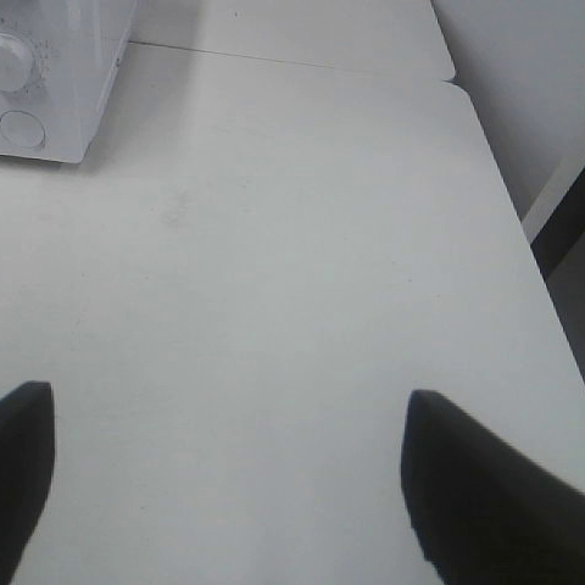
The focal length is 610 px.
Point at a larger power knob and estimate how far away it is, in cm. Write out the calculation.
Location: (5, 55)
Edge pixels: (6, 33), (6, 90)
Apparent span = 90 - 33 = 57 px
Actual span ~ 3.9 cm
Distance from the camera = focal length * actual span / apparent span = 610 * 3.9 / 57 = 41.7 cm
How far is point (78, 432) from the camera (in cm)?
37.0
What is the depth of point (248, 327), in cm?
43.3
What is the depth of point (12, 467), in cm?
9.5
